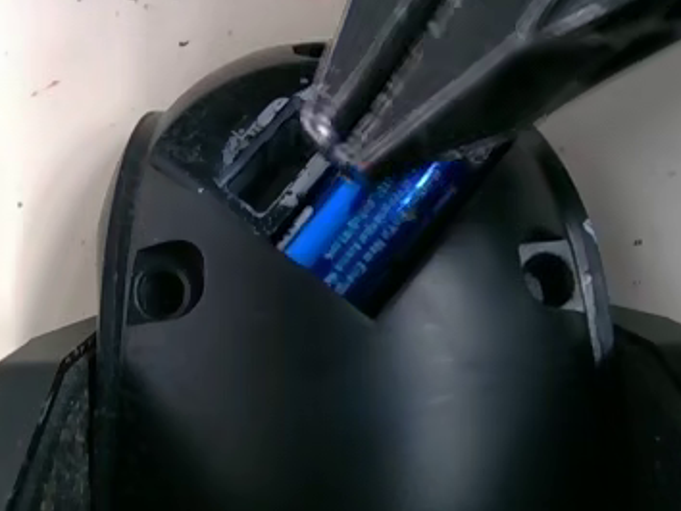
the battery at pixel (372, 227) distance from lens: 81 mm
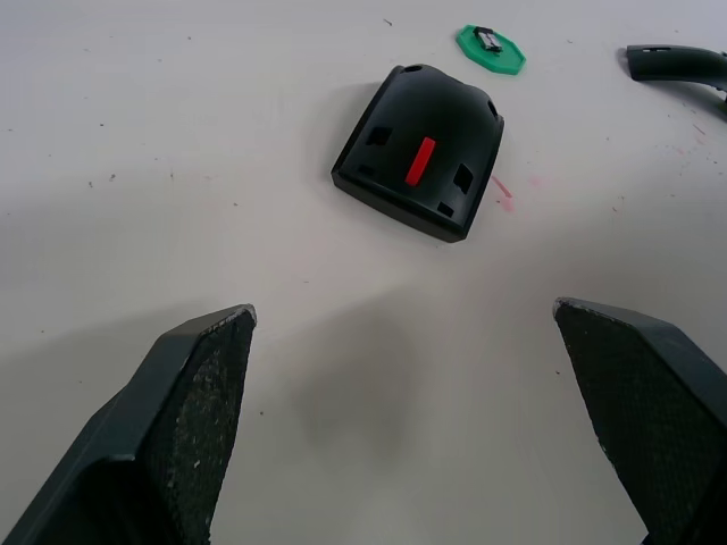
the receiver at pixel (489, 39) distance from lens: 281 mm
